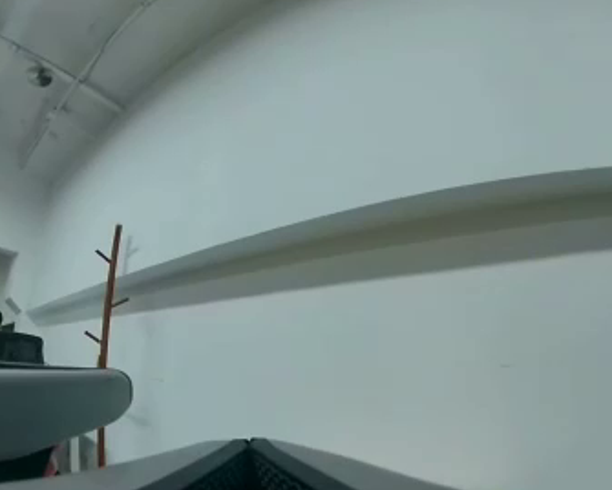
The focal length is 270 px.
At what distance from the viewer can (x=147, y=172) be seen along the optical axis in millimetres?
1340

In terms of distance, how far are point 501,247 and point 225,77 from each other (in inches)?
54.75

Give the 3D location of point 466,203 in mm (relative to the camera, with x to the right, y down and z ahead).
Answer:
(429, -120, 728)

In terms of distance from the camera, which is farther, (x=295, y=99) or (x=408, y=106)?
(x=295, y=99)

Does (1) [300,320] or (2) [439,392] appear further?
(1) [300,320]

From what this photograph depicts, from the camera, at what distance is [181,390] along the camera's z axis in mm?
936

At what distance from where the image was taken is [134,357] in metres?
1.119

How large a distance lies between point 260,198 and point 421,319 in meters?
0.601

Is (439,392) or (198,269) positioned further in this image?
(198,269)

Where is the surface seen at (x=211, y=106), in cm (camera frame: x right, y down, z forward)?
(-43.2, -68.9, 127.1)

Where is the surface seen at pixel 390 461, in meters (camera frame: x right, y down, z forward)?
(0.252, 0.554, 0.594)

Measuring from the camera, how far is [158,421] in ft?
3.027

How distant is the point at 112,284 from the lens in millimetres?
1038

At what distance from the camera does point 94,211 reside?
1.561 m

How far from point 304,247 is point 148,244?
2.285ft

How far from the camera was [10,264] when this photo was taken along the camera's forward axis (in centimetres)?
220.0

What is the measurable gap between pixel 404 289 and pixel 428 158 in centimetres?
35.2

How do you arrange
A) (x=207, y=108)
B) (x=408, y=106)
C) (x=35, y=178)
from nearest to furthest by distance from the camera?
(x=408, y=106) < (x=207, y=108) < (x=35, y=178)

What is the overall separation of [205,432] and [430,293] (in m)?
0.907

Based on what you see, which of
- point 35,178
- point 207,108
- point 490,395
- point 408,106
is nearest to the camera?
point 490,395

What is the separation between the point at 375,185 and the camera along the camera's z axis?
748 mm

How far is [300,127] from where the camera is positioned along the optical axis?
0.948 meters

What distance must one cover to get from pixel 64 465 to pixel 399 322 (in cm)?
168.6
